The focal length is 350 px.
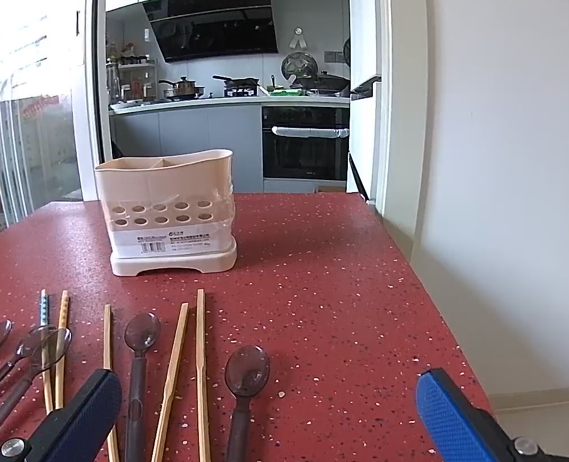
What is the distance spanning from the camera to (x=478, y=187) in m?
0.492

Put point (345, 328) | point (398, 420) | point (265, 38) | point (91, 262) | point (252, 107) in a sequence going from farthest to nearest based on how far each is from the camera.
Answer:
point (265, 38) > point (252, 107) > point (91, 262) > point (345, 328) > point (398, 420)

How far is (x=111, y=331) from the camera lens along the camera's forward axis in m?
0.278

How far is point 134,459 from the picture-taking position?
0.517 feet

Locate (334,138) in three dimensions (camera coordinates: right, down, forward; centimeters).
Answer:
(30.7, -57.2, 209.0)

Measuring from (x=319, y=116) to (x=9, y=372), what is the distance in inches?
80.88

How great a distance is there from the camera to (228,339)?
0.278 m

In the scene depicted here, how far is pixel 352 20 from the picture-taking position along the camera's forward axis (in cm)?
137.9

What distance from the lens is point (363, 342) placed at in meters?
0.273

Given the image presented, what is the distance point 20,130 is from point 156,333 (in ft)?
3.108

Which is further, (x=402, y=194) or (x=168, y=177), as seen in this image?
(x=402, y=194)

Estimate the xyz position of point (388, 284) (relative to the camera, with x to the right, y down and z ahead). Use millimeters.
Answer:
(113, 56, 365)

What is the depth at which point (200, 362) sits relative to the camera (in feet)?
0.804

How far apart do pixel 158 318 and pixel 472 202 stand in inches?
18.94

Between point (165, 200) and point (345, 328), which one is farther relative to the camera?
point (165, 200)

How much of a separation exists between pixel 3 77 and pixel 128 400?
1.032m

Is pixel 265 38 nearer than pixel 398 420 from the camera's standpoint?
No

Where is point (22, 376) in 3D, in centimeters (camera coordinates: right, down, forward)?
(-21.0, 11.0, 20.4)

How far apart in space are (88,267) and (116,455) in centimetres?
29.8

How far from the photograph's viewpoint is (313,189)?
7.259 feet

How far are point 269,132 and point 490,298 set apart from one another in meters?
1.773

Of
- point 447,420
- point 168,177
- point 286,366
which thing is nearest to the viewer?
point 447,420

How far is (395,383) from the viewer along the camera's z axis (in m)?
0.229
